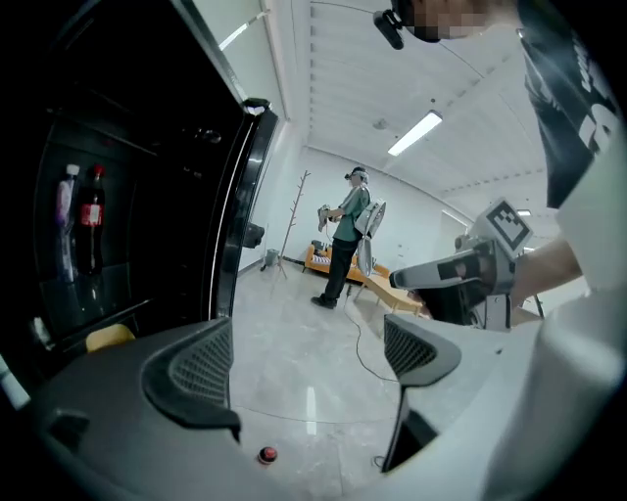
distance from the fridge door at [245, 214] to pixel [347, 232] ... 4.5 ft
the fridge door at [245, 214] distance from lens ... 1.0 ft
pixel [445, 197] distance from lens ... 10.6 ft
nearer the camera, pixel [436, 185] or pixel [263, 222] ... Pixel [263, 222]
